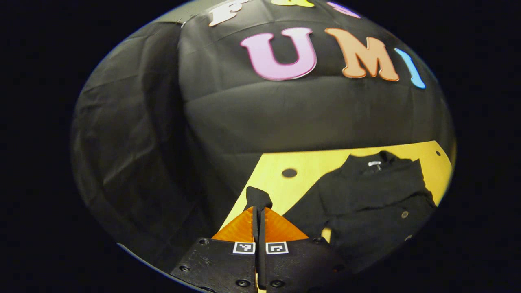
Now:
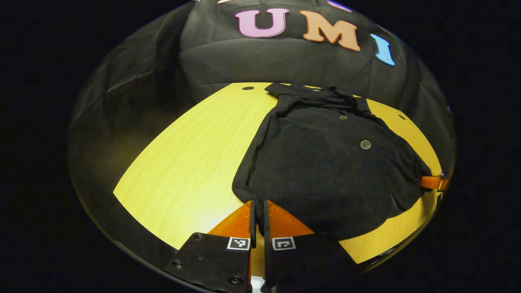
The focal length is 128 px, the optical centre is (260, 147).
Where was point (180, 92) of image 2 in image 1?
[198, 161]
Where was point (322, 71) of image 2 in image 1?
[368, 121]
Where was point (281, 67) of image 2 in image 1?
[323, 126]
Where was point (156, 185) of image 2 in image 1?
out of view
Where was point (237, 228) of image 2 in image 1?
on the gripper
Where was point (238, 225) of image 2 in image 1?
on the gripper
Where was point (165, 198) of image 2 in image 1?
out of view
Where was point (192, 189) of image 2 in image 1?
out of view
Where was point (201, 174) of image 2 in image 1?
out of view
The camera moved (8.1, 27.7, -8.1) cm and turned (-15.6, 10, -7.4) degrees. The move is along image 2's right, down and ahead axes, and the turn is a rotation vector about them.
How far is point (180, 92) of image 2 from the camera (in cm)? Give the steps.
Match in image 1: (198, 161)
Lens distortion: too large to triangulate
Depth: about 66.7 cm
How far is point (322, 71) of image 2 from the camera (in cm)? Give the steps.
Match in image 1: (368, 121)
Lens distortion: too large to triangulate
Depth: about 51.0 cm
